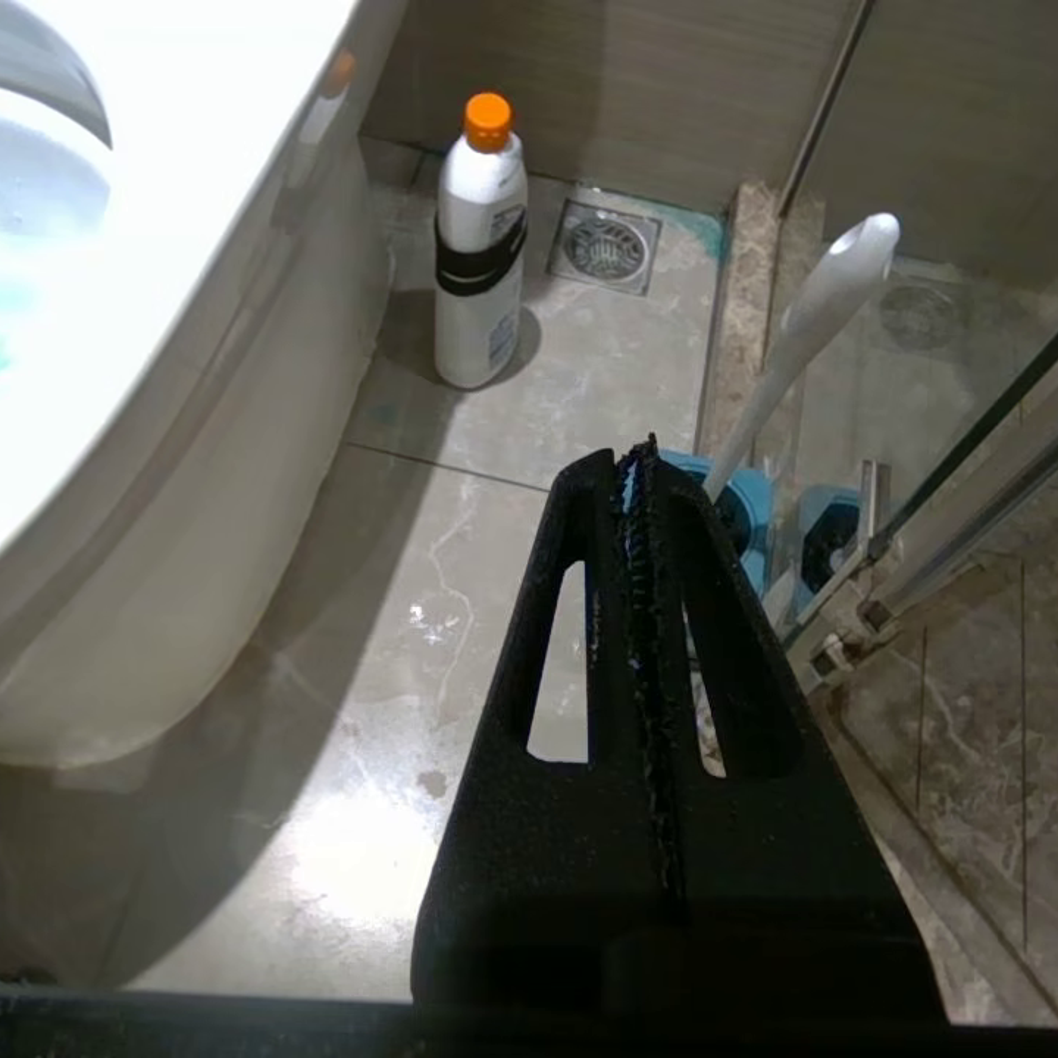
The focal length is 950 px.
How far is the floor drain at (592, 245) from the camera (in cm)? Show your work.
Actual size ≈ 9.7 cm
Edge pixels: (557, 238), (651, 258)
Size in pixels = √((651 − 557)² + (258 − 238)²) = 96 px
Distance from the camera = focal length × actual size ÷ size in pixels = 950 × 9.7 ÷ 96 = 96.0 cm
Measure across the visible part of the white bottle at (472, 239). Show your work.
Actual size ≈ 7.0 cm
Edge pixels: (437, 238), (524, 242)
Size in pixels = √((524 − 437)² + (242 − 238)²) = 87 px
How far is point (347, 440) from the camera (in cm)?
82.4
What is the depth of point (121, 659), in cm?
60.8
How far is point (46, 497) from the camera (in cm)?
33.5
